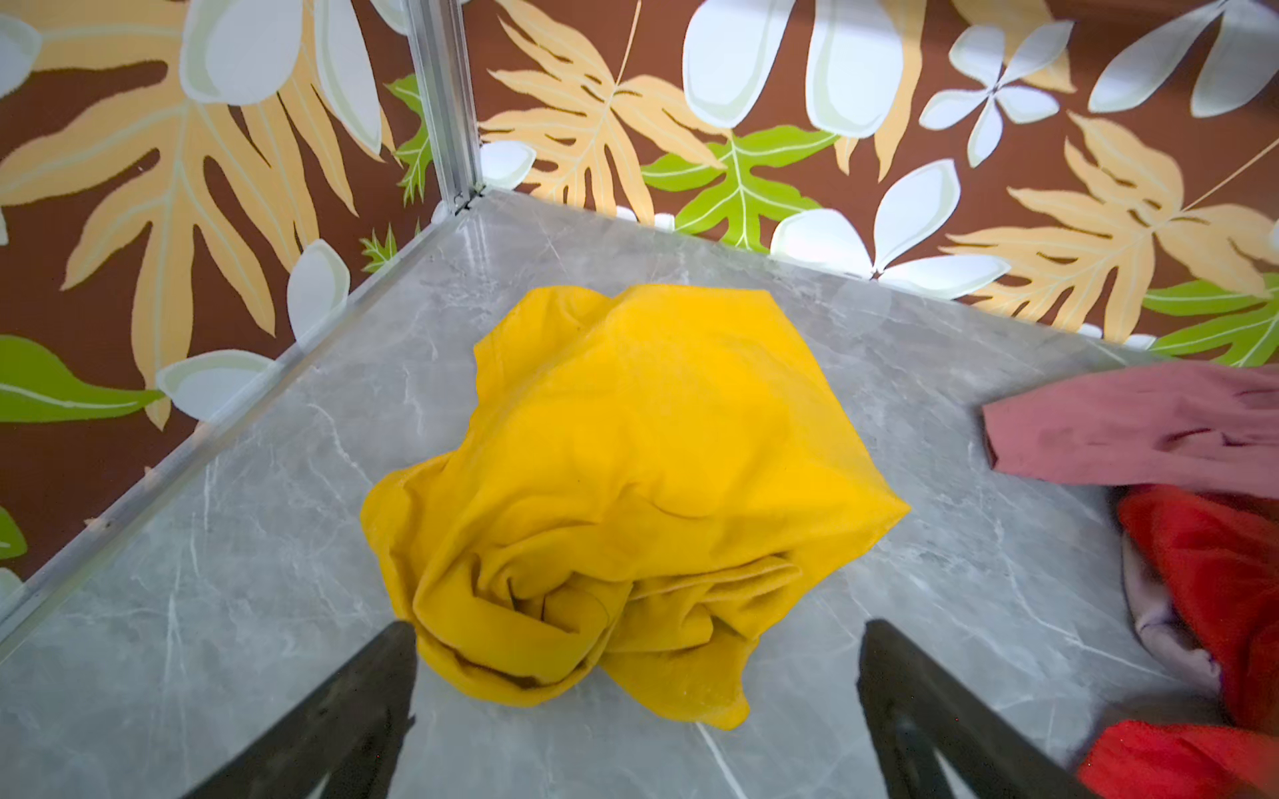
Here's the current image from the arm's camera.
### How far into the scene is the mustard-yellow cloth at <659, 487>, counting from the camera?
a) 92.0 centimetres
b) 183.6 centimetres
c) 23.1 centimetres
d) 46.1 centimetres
c

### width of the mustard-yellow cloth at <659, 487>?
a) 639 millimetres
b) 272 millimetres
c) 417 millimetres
b

